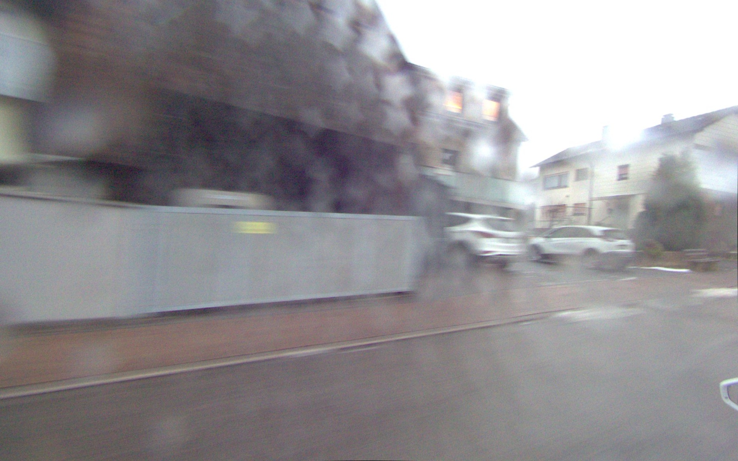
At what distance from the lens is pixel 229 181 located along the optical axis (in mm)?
11450

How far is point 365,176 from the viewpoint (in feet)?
35.2

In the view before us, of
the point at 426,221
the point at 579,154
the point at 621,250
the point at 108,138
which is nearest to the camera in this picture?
the point at 108,138

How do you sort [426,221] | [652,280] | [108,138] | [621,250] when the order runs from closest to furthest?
[108,138], [426,221], [652,280], [621,250]

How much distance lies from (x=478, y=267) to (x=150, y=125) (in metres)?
9.38

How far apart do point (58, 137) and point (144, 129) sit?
1.07 meters

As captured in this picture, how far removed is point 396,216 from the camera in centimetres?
822

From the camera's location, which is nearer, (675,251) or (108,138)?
(108,138)

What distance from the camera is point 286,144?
34.2 ft

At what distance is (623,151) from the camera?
2652 centimetres

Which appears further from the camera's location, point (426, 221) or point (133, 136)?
point (426, 221)

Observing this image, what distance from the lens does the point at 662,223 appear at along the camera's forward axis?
1651cm

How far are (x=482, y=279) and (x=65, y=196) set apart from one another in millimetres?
8572

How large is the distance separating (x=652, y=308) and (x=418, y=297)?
4.82 metres

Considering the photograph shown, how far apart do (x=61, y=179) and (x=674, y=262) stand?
20162 millimetres

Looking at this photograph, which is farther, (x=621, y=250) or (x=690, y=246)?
(x=690, y=246)

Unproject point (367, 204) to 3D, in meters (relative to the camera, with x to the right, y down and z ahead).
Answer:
(-0.13, -0.77, 10.44)

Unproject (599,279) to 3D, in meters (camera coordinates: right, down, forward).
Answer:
(6.46, 1.26, 10.72)

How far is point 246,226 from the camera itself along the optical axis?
659 cm

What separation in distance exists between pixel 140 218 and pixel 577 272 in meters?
11.8

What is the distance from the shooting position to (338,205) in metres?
11.8

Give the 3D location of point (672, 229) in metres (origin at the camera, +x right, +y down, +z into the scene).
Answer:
(13.03, -0.15, 16.40)

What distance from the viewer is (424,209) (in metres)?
9.21
